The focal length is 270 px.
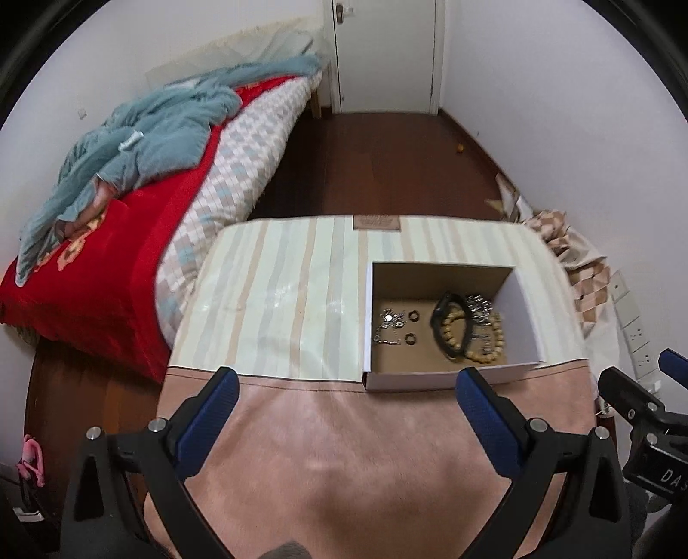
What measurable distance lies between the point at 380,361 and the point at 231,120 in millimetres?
850

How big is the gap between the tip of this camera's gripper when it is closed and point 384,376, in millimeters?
99

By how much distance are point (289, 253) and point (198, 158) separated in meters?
0.380

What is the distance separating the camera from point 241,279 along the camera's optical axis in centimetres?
35.5

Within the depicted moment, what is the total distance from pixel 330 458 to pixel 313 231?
316mm

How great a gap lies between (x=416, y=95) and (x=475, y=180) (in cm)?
115.8

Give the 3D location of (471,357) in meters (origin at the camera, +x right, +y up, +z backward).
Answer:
(0.143, -0.075, -0.272)

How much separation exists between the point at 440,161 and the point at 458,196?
35.9cm

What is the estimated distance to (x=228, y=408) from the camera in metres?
0.094

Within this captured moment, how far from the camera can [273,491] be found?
0.672ft

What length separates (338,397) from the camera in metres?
0.262

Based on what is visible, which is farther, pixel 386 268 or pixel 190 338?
pixel 190 338

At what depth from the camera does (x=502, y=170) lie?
3.804 feet

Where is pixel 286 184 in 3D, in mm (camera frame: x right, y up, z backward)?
(-307, 551, -1245)

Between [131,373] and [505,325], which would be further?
[131,373]

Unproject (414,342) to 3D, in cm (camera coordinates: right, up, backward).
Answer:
(7.8, -5.8, -29.1)

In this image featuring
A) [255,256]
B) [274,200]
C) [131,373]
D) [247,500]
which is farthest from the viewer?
[274,200]

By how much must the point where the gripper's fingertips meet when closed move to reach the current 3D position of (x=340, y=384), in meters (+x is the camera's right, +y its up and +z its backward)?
(-0.006, -0.064, -0.139)

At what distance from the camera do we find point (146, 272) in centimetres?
31.3

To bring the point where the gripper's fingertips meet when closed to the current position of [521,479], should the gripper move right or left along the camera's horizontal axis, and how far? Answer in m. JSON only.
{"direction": "right", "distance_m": 0.045}

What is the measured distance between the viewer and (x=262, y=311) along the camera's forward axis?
12.78 inches

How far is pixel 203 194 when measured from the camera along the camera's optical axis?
44.8 centimetres

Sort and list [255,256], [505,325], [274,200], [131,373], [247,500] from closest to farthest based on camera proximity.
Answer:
1. [247,500]
2. [505,325]
3. [255,256]
4. [131,373]
5. [274,200]

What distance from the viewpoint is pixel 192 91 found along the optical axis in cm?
64.4

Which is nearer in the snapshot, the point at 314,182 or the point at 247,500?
the point at 247,500

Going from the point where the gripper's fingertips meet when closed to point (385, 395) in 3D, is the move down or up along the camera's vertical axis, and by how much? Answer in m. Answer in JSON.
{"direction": "down", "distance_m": 0.074}

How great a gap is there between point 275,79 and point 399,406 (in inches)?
63.79
